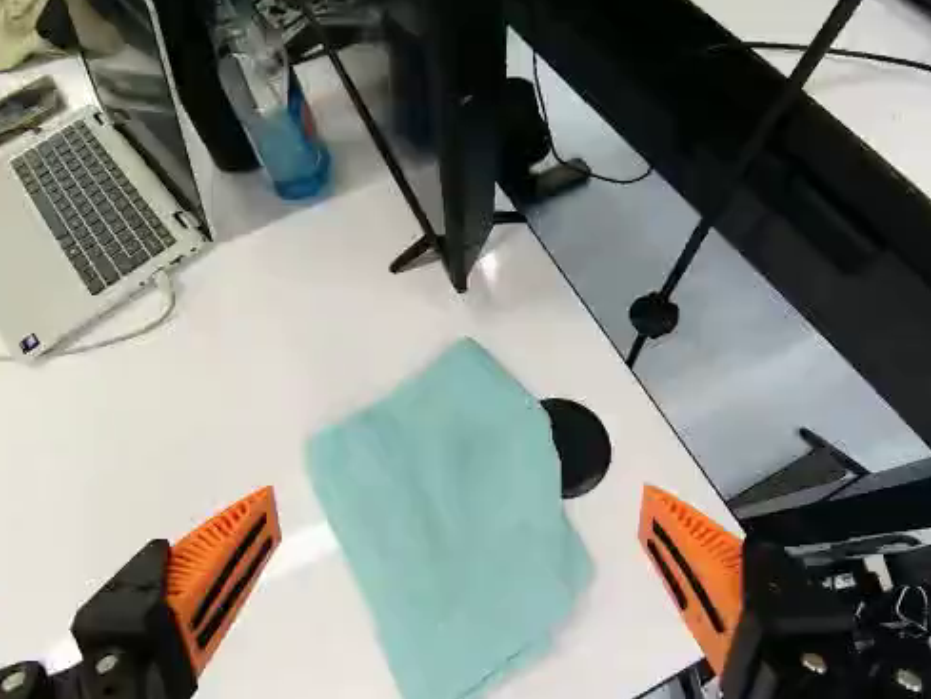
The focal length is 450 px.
Question: Going left to right through the image, is the laptop the first of the laptop and the black disc you would count? Answer in JSON.
Answer: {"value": "yes"}

Question: If the black disc were moved to the other side of the laptop, which way would it travel in the picture, left or right? Answer in JSON.
Answer: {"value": "left"}

